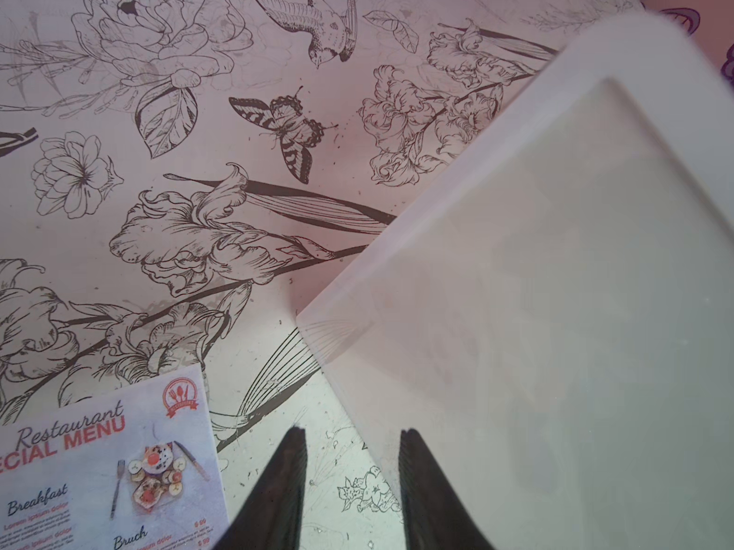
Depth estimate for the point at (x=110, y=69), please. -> Looks like 25 centimeters.
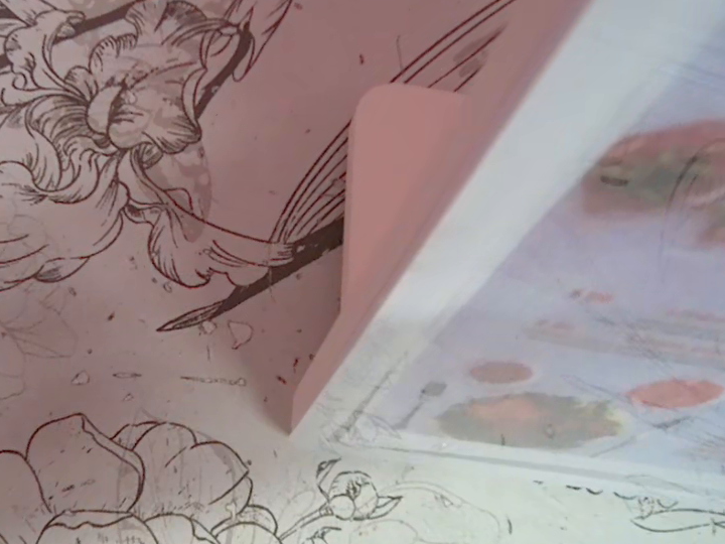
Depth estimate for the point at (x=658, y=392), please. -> Looks like 15 centimeters.
